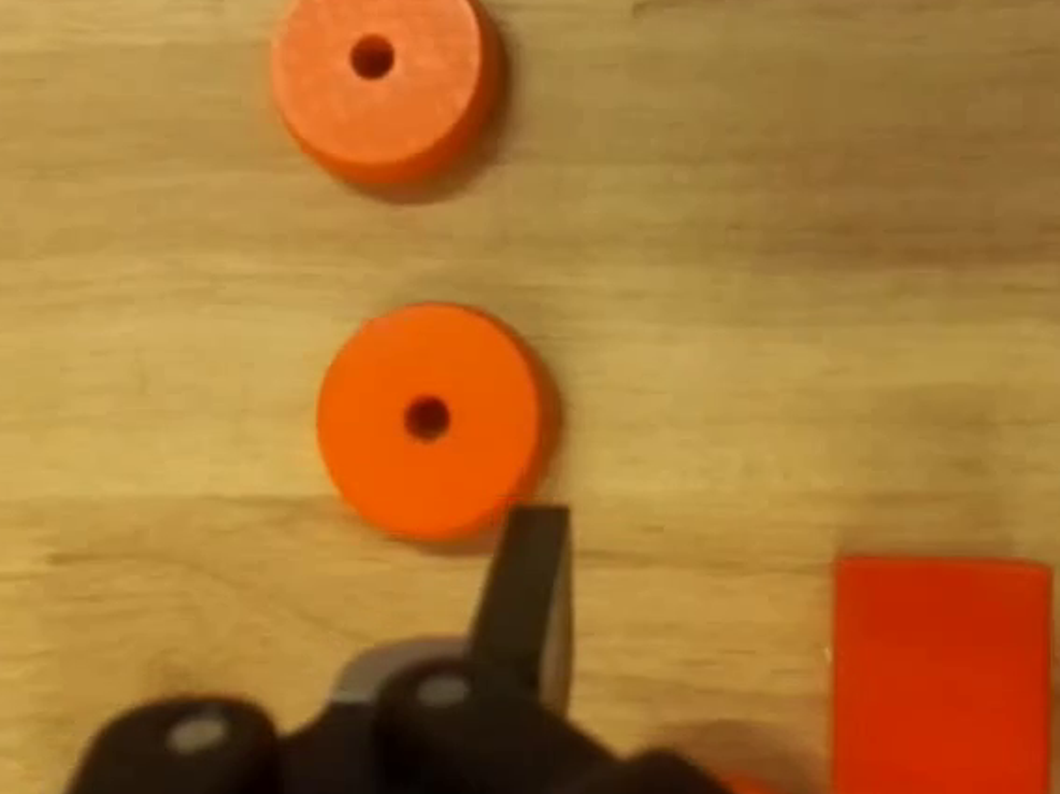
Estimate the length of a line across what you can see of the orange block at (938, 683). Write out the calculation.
Physical size ≈ 2.8 cm
Opposite edges: (834, 683), (1049, 685)
Size in pixels = √((1049 − 834)² + (685 − 683)²) = 215 px
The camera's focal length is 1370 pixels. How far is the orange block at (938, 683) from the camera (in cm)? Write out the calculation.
Depth = focal length × physical size / size in pixels = 1370 × 2.8 / 215 = 17.8 cm
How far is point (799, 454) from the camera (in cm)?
21.5
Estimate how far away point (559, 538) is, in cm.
14.6
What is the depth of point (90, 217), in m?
0.230
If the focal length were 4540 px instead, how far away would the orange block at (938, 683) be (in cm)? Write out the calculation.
Depth = focal length × physical size / size in pixels = 4540 × 2.8 / 215 = 59.1 cm
